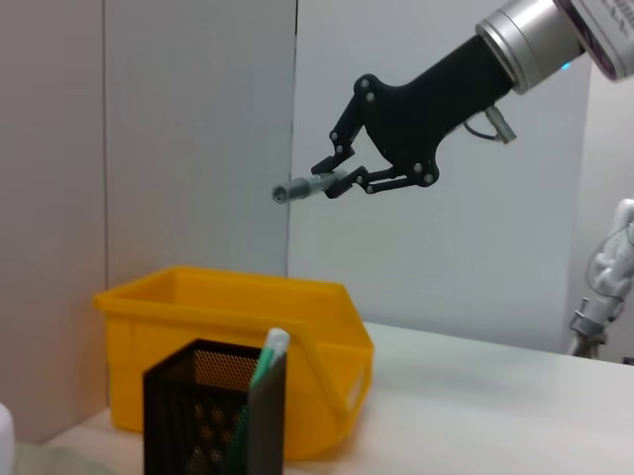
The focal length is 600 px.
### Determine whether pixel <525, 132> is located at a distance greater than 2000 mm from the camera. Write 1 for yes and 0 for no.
0

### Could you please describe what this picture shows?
A robot arm with a black gripper holds a small pale cylindrical object above a white table, where a yellow bin and a black mesh holder stand in front of light grey panels.

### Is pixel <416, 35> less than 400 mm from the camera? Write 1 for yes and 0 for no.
0

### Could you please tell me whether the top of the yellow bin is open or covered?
The top of the yellow bin is open.

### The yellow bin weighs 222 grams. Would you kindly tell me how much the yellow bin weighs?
The yellow bin weighs 222 grams.

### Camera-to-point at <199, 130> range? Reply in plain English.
The estimated depth of the point at <199, 130> from the camera is 678 mm.

